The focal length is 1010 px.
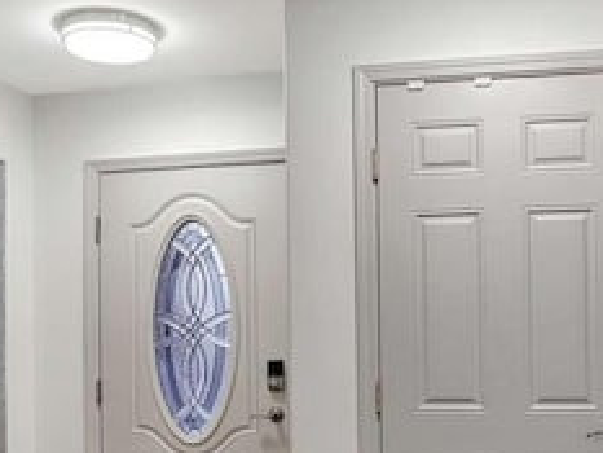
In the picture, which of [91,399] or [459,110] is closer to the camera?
[459,110]

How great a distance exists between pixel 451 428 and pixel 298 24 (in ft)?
4.65

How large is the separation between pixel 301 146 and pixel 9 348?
74.8 inches

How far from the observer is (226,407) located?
4.53 meters

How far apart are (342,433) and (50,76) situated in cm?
224

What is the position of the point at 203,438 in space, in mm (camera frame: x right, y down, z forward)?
(-446, 962, 4523)

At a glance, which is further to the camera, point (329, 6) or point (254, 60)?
point (254, 60)

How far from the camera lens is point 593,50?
3222mm

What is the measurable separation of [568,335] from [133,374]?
7.35ft

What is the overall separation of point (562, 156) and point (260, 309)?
1.78m

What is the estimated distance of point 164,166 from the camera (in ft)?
15.4

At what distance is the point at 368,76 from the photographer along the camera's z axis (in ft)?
11.1

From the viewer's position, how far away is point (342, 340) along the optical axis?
3.28m

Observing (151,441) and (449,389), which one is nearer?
(449,389)

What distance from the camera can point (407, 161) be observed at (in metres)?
3.31

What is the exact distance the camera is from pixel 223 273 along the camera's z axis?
15.2 ft

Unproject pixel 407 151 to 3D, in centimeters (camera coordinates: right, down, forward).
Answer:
(34, -23, 331)

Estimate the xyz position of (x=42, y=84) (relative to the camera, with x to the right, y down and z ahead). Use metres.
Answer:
(-1.16, -0.62, 4.69)

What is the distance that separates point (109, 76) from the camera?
4606 millimetres

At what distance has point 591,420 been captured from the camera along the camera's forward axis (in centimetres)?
307

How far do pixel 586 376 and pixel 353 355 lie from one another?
0.74 meters
